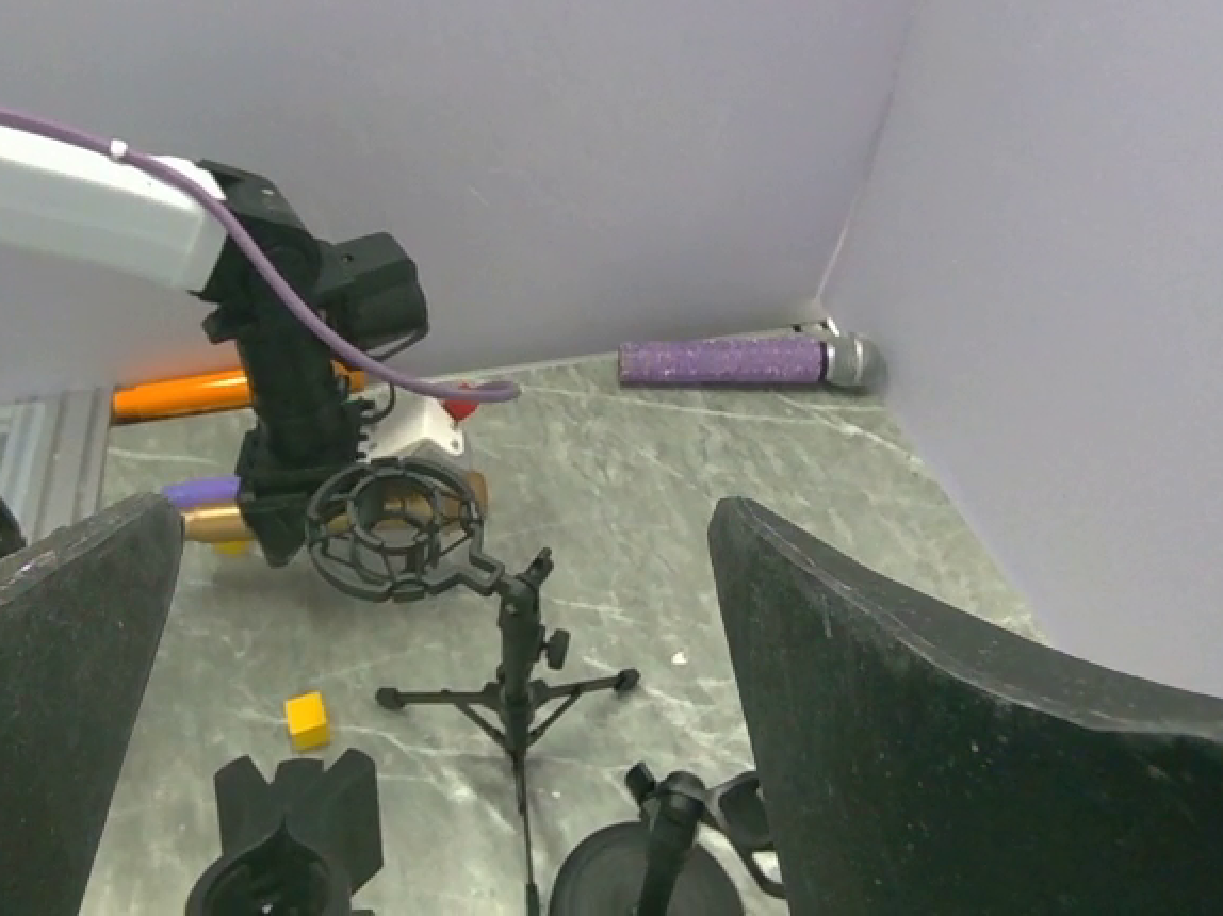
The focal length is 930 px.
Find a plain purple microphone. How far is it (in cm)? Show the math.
Pixel: (793, 361)
Edge pixels: (618, 362), (876, 362)
Size in pixels = 876 - 618 = 258 px
Actual size ≈ 23.7 cm
Depth = focal length × actual size / size in pixels = 930 × 23.7 / 258 = 85.4 cm
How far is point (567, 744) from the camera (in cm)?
62.7
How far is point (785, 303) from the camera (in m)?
0.961
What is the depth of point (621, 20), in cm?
72.2
